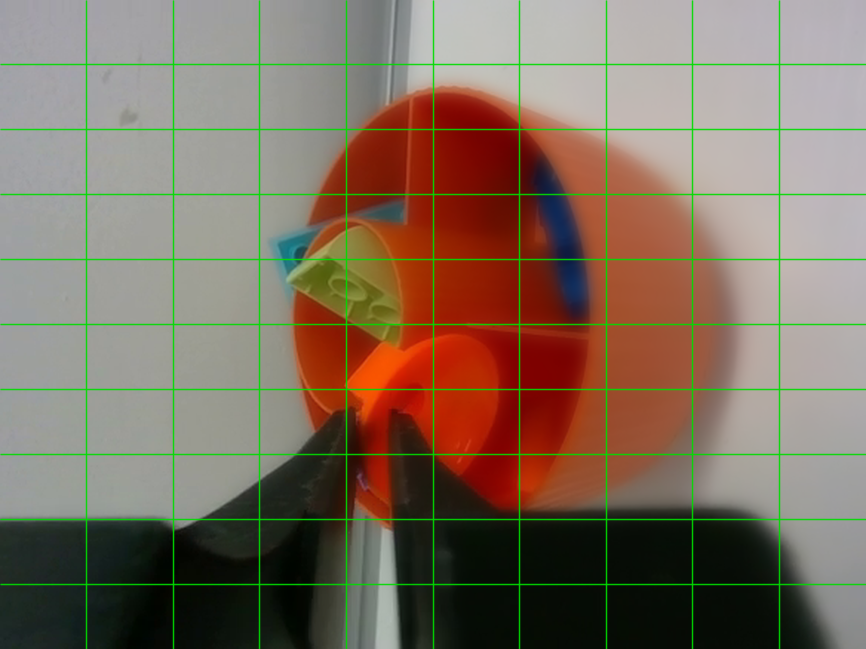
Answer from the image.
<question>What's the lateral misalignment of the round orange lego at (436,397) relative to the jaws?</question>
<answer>right 1.7 centimetres</answer>
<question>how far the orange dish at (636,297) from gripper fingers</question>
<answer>about 7.7 centimetres</answer>
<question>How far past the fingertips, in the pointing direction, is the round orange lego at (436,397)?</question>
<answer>about 0.8 centimetres</answer>
